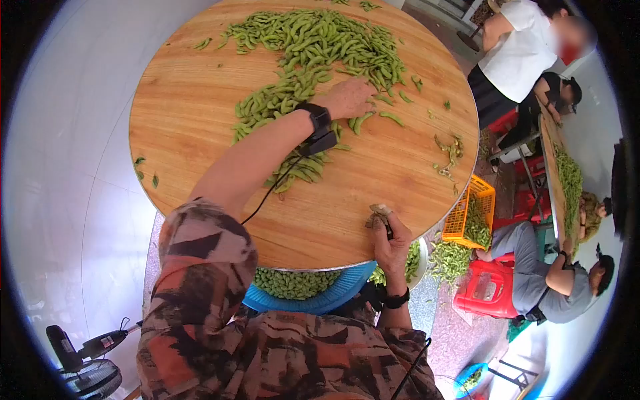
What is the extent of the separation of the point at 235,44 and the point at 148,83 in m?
0.318

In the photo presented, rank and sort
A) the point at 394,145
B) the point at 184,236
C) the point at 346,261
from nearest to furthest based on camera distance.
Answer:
the point at 184,236
the point at 346,261
the point at 394,145

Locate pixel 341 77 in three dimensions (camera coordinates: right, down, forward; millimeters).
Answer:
(62, -288, 456)

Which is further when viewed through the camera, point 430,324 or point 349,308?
point 430,324

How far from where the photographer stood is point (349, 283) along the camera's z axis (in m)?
0.424

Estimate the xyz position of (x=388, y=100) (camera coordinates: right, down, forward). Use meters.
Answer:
(0.178, -0.226, 0.450)

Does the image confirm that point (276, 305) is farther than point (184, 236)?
Yes

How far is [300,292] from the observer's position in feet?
1.455

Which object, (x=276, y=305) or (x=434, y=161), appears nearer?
(x=276, y=305)

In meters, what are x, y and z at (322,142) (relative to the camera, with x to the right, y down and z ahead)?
(0.010, -0.081, 0.334)

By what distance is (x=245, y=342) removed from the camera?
188 mm

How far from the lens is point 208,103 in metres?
0.413

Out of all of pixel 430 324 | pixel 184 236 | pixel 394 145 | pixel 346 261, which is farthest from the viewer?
pixel 430 324

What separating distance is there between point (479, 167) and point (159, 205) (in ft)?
6.490

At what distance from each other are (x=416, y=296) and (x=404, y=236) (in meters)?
1.104

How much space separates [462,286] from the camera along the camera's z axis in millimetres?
1125

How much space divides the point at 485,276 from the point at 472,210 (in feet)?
2.225

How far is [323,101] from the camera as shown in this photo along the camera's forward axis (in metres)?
0.327

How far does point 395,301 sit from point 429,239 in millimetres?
1010

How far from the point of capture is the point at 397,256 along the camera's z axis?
0.318 m

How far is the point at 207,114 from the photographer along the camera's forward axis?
1.329 feet

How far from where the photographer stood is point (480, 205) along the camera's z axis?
119.8 cm

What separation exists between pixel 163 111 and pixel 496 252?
1775 millimetres
